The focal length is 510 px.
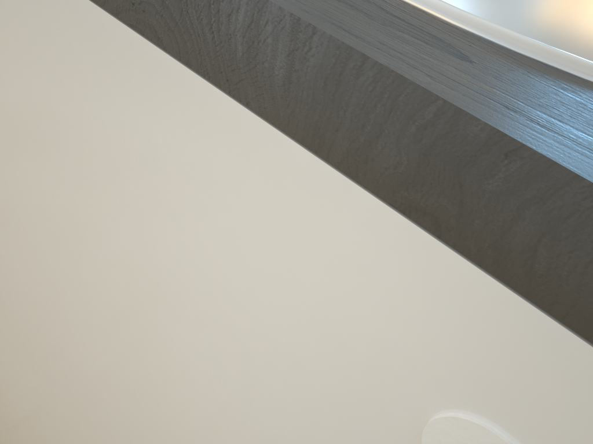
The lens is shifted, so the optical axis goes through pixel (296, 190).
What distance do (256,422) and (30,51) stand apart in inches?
9.1

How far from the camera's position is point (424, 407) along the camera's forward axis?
188mm

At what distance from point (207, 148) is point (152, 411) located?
225mm

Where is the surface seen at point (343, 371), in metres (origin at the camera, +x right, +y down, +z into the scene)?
(0.02, 0.07, 0.21)

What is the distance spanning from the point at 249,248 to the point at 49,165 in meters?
0.17

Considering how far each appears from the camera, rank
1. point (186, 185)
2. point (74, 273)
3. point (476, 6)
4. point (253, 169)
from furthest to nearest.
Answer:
point (476, 6) → point (74, 273) → point (186, 185) → point (253, 169)

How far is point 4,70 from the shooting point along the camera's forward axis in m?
0.30

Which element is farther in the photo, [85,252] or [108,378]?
[108,378]

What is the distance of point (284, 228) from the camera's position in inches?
7.9

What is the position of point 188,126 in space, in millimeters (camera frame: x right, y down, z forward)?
(-45, -27, 216)

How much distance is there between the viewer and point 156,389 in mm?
334

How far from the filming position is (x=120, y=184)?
0.27m

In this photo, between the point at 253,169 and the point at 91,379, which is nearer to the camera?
the point at 253,169

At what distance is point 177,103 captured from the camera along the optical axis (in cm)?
22

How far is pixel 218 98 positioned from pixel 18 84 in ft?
0.55

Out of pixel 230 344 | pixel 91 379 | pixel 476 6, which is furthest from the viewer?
pixel 476 6

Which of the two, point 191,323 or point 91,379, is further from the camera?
point 91,379

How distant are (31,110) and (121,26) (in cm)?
12

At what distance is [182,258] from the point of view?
256mm

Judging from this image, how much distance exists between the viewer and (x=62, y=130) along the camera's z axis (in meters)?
0.29

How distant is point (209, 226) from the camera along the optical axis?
23 cm

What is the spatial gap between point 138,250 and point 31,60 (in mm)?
119

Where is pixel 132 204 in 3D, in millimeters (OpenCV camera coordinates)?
(-85, 8, 268)
